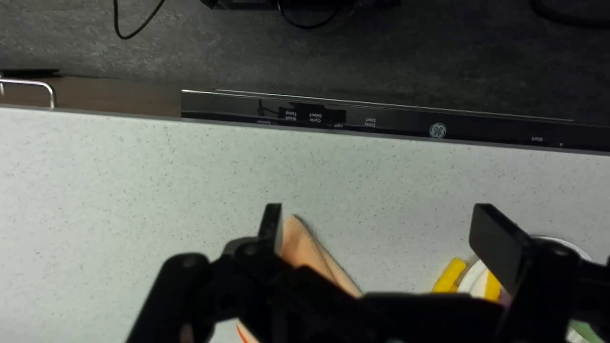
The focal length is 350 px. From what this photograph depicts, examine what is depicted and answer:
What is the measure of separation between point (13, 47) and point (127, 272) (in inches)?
47.85

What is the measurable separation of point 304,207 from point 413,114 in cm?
17.8

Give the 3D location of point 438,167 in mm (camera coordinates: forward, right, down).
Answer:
(386, 145, -5)

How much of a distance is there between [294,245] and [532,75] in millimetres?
1190

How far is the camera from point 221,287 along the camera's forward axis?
11.2cm

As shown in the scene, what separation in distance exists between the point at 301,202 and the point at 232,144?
100mm

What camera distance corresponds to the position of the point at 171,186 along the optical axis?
38.7cm

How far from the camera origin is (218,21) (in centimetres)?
114.8

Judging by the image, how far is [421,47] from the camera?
3.820 ft

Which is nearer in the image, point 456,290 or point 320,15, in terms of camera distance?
point 456,290

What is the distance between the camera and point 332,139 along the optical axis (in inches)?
14.77

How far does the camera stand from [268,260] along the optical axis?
0.363ft

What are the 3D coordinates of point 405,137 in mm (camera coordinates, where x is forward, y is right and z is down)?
(381, 108, -38)

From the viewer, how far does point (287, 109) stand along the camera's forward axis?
16.82 inches

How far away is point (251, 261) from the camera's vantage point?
0.110 meters

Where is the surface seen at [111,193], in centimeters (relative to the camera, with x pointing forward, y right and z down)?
(38.8, -21.6, 2.4)

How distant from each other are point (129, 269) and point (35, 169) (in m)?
0.149

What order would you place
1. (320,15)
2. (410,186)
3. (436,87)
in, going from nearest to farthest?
(410,186) → (320,15) → (436,87)

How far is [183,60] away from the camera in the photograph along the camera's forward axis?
1.182 metres

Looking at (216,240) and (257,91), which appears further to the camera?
(257,91)

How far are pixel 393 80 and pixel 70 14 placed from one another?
3.591ft

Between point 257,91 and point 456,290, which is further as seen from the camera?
point 257,91

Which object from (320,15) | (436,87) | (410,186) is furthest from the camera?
(436,87)
